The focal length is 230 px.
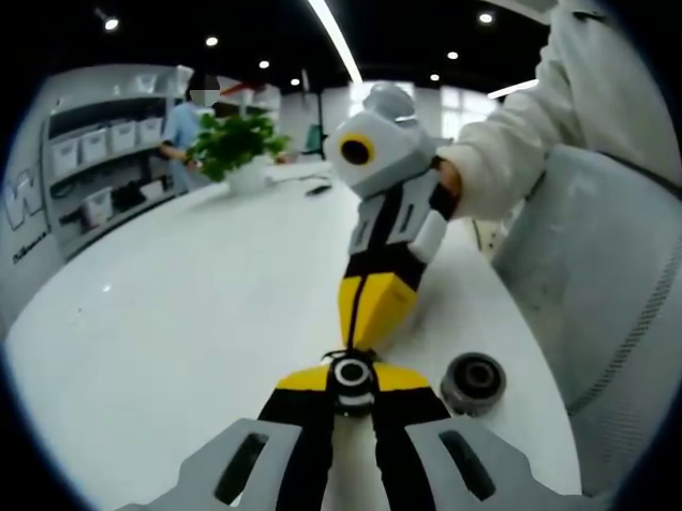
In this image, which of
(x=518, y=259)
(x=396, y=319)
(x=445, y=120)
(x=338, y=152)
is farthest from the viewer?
(x=445, y=120)

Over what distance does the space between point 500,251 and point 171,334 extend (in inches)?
15.58

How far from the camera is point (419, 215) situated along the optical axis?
136mm

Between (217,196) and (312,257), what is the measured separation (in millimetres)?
694

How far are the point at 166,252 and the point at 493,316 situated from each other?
19.40 inches

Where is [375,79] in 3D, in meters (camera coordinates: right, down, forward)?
(0.724, -3.847, 3.850)

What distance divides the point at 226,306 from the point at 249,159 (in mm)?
583

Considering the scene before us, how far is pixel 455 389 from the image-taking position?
10.0 cm

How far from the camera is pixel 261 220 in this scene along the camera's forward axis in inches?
17.10

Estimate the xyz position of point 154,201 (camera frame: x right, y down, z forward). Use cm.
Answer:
(-182.0, -53.1, 163.1)

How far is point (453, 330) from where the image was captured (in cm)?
16.2

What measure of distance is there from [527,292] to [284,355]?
0.26 m

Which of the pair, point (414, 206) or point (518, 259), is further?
point (518, 259)

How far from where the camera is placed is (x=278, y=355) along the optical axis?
15.1cm

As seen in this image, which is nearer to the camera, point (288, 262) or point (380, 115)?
point (380, 115)

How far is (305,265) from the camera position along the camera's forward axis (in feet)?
0.88

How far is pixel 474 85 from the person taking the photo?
326.7cm

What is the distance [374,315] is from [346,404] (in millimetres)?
52

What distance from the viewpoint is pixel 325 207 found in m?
0.48

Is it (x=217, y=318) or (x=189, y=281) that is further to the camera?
(x=189, y=281)

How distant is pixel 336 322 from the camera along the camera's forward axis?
18.1cm

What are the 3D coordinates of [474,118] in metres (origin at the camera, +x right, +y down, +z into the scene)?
(2.875, -3.021, 3.676)

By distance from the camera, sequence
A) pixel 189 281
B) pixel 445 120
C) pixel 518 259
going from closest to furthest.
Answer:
1. pixel 518 259
2. pixel 189 281
3. pixel 445 120
